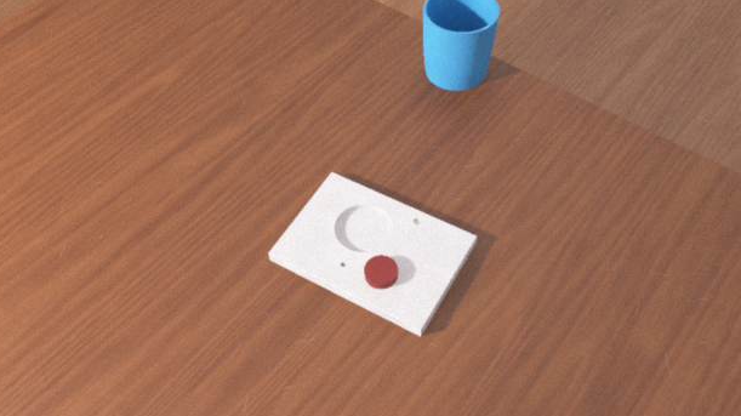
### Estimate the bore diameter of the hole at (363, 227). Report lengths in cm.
4

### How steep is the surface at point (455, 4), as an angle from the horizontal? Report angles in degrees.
88

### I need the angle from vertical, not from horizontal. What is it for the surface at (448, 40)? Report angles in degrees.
1

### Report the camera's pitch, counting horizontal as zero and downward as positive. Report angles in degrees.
53

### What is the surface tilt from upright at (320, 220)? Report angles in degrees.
90

